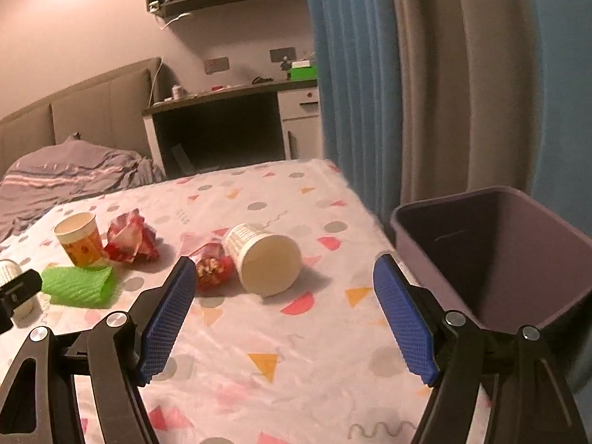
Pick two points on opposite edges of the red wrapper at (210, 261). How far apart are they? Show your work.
Real size ≈ 4.8 cm
Endpoints: (205, 244), (219, 285)
Size in pixels = √((219 − 205)² + (285 − 244)²) = 43 px
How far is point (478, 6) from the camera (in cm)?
28.1
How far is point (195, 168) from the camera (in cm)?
178.3
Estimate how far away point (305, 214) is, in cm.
45.1
